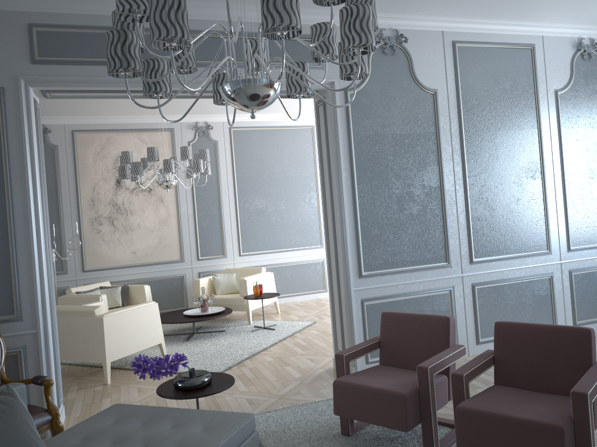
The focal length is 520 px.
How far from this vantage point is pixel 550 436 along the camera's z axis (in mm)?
2007

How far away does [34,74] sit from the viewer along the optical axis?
324 cm

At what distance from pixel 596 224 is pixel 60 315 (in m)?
4.85

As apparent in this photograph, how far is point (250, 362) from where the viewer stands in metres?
4.53

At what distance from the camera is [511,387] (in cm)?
251

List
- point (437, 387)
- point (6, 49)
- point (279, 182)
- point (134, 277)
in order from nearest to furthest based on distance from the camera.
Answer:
point (437, 387), point (6, 49), point (134, 277), point (279, 182)

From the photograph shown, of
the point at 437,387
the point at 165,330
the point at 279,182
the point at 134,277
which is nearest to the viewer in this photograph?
the point at 437,387

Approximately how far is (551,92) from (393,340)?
2.90 metres

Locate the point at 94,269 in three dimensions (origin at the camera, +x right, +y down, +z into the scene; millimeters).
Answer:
(-2637, 717, 6690)

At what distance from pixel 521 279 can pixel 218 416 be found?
306cm

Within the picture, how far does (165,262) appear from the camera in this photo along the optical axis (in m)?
6.98

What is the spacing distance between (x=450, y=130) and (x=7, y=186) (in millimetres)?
3235

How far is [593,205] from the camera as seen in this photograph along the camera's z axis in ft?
15.3

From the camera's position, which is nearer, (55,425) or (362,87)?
(55,425)

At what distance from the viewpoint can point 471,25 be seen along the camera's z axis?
4.29 m

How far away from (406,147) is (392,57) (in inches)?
28.0

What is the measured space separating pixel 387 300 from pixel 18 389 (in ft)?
8.73

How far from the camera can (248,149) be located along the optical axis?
740 centimetres

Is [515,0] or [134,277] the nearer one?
[515,0]

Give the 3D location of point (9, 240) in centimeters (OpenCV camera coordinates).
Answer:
(-177, 16, 316)

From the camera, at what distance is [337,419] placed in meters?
3.10

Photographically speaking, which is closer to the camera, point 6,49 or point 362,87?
point 6,49

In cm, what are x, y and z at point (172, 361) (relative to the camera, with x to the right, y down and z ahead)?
(-65, 76, 267)
